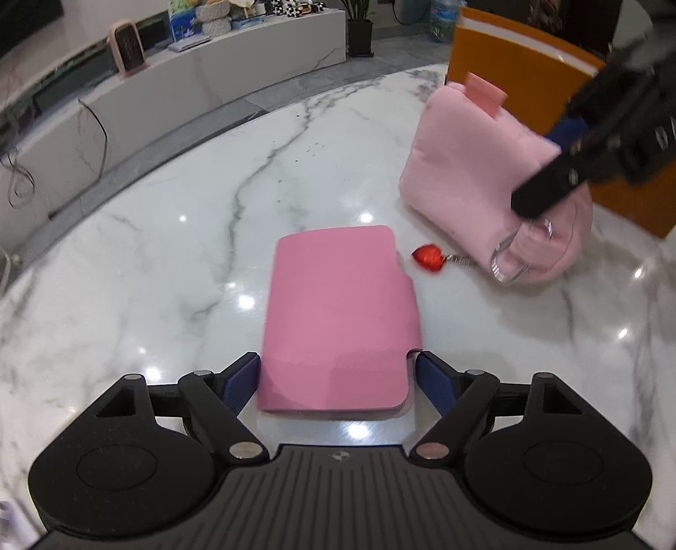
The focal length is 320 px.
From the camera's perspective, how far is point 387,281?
158 mm

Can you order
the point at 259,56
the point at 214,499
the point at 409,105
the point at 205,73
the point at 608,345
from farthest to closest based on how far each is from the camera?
1. the point at 259,56
2. the point at 205,73
3. the point at 409,105
4. the point at 608,345
5. the point at 214,499

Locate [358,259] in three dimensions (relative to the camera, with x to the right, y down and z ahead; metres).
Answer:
(0.011, -0.008, 0.166)

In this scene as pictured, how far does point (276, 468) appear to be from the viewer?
5.3 cm

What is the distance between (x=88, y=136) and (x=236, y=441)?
1.267 meters

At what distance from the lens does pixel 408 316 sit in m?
0.149

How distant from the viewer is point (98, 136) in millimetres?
834

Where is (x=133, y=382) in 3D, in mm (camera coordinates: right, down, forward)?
(-65, 33, 81)

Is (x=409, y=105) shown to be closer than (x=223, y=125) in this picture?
Yes

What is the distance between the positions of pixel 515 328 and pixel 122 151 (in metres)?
1.319

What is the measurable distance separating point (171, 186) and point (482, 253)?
254mm

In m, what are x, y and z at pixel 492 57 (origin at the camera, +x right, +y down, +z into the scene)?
(0.117, -0.169, 0.182)

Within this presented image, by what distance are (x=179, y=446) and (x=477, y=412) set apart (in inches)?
2.95

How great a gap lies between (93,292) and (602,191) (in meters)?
0.453

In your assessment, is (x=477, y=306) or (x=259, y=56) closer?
(x=477, y=306)

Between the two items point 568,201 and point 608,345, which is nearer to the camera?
point 568,201

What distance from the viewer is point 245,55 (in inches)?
41.20

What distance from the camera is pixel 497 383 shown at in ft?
0.303

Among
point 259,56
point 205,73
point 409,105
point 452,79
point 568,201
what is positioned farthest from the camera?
point 259,56

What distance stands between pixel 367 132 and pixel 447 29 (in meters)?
2.122

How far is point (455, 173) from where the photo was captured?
162 mm

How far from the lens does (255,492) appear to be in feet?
0.150

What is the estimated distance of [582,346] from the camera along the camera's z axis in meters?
0.161
